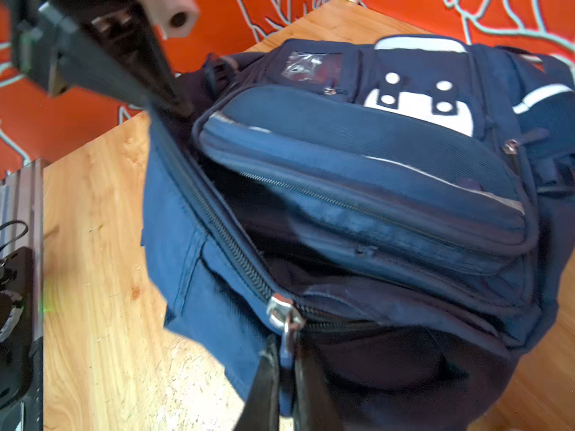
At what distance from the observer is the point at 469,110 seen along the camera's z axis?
24.8 centimetres

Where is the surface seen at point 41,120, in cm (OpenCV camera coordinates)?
(-46.2, -16.7, 44.7)

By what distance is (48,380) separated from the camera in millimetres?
270

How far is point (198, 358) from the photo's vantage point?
0.248 m

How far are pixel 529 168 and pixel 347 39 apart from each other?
397mm

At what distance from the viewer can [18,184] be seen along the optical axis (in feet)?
1.496

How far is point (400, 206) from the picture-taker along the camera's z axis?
13.3 centimetres

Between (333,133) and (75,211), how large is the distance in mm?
428

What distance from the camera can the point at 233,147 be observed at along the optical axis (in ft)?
0.516

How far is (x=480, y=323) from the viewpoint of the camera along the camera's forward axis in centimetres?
13.9

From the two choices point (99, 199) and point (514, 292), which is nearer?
point (514, 292)

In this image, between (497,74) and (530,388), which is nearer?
(530,388)

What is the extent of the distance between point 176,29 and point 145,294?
0.275 m

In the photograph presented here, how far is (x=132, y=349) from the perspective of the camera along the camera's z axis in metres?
0.267

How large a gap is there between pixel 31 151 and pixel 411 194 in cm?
67.1

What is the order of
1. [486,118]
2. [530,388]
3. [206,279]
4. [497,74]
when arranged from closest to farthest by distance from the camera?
[206,279]
[530,388]
[486,118]
[497,74]

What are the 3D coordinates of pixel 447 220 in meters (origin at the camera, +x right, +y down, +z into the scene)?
(0.092, 0.002, 0.138)
